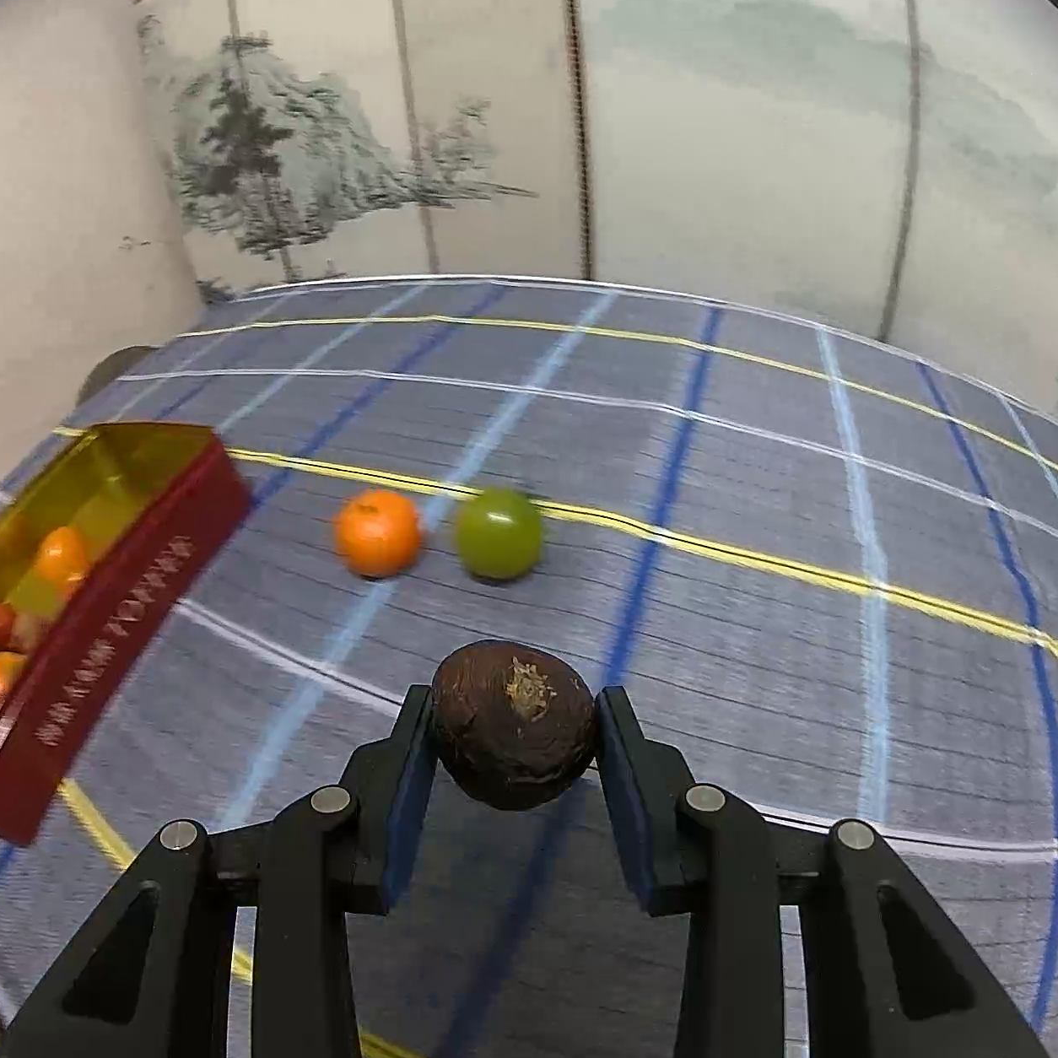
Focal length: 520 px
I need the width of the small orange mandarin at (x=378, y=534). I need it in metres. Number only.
0.038
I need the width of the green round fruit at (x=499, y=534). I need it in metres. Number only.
0.034
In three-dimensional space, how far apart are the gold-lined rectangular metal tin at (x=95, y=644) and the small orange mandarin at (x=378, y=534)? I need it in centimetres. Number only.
14.1
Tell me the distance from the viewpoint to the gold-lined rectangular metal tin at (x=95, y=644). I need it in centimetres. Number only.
17.1
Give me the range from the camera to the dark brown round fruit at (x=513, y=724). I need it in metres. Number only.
0.101
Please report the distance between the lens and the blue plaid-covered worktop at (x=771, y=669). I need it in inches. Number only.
6.7
